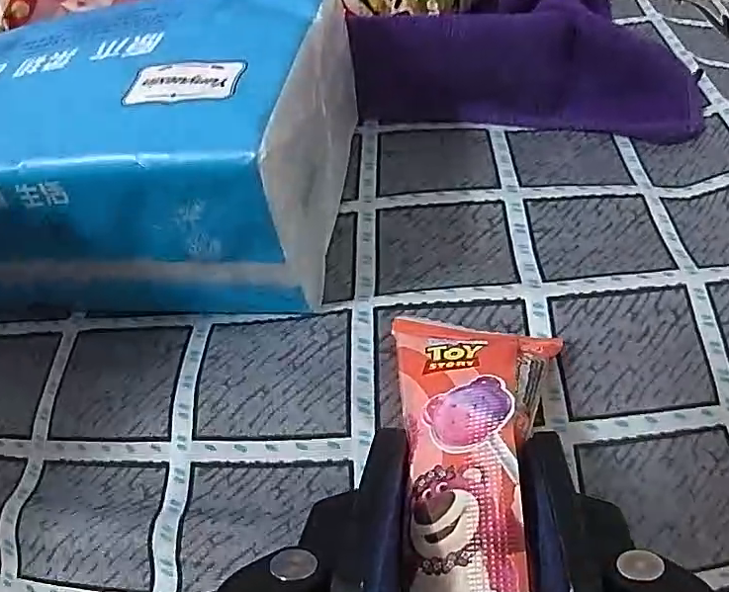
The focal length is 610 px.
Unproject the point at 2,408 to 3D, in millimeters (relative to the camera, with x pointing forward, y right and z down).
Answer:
(145, -101, 30)

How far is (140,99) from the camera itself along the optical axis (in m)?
0.124

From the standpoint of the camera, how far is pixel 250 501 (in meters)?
0.122

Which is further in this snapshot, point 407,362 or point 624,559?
point 407,362

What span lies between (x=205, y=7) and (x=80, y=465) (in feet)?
0.396

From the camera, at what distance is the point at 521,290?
5.86 inches

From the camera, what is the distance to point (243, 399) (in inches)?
5.46

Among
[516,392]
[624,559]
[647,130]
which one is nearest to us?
[624,559]

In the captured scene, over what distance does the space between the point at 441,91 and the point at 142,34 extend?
97 millimetres

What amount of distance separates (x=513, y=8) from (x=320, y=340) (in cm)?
14.7

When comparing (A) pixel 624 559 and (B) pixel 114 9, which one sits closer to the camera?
(A) pixel 624 559

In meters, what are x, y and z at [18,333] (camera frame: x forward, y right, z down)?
(0.161, -0.105, 0.011)

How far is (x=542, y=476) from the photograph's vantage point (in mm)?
92

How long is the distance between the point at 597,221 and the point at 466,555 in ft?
0.358

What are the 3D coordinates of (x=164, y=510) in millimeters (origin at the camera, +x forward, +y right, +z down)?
(122, -45, 46)

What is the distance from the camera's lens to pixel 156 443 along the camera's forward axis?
13.4 cm

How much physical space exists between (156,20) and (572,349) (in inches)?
5.43

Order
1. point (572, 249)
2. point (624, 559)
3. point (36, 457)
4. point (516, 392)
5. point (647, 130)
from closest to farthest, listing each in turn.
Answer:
point (624, 559), point (516, 392), point (36, 457), point (572, 249), point (647, 130)

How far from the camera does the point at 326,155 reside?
0.160 m

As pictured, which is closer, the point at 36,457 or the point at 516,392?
the point at 516,392

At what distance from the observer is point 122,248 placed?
134mm

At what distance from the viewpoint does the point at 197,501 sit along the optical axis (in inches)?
4.84

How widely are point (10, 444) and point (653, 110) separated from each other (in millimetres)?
219
